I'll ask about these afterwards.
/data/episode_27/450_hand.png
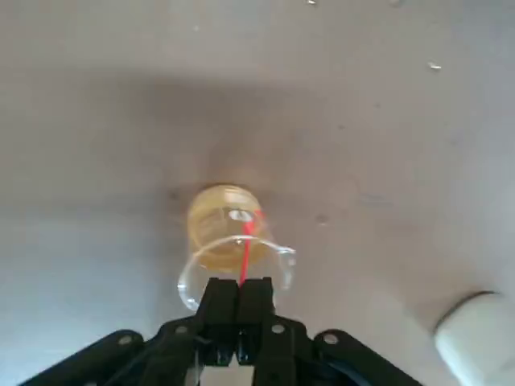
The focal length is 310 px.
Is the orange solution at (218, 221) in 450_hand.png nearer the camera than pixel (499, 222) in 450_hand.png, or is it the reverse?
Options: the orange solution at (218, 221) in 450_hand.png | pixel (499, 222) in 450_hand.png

the orange solution at (218, 221) in 450_hand.png

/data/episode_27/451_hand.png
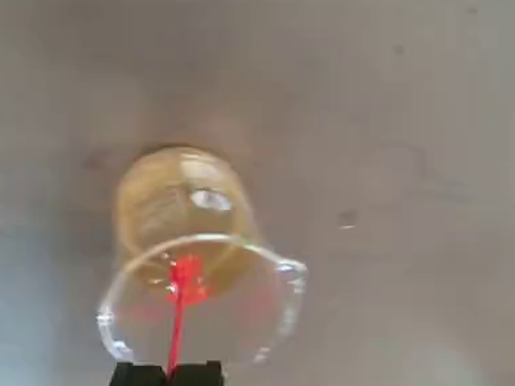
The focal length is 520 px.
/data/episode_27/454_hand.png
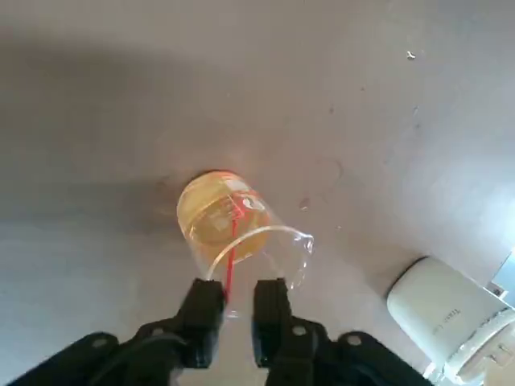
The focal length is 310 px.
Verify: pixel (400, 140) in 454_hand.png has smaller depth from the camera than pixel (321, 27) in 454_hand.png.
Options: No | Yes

No

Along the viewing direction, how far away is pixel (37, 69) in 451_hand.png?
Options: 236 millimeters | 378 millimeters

236 millimeters

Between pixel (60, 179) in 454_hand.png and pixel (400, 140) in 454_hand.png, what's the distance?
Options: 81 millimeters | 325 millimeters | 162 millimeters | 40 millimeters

325 millimeters

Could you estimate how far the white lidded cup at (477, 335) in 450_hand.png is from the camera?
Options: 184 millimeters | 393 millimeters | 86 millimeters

393 millimeters

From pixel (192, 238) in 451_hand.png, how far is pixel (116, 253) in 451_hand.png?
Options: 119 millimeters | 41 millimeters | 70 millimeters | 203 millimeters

119 millimeters

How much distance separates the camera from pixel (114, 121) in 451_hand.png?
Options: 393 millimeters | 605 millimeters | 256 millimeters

256 millimeters

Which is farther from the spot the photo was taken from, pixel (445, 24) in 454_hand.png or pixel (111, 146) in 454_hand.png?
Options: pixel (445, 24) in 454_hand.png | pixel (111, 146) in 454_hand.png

pixel (445, 24) in 454_hand.png

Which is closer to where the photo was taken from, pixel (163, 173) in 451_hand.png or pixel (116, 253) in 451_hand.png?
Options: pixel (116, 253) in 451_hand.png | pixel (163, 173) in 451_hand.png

pixel (163, 173) in 451_hand.png

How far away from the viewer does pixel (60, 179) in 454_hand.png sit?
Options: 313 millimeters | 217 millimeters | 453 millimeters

217 millimeters

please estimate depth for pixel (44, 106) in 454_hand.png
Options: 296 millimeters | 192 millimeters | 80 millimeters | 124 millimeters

192 millimeters

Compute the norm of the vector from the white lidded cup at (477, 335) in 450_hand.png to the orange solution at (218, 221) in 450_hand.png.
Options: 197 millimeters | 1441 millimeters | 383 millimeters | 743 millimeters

383 millimeters

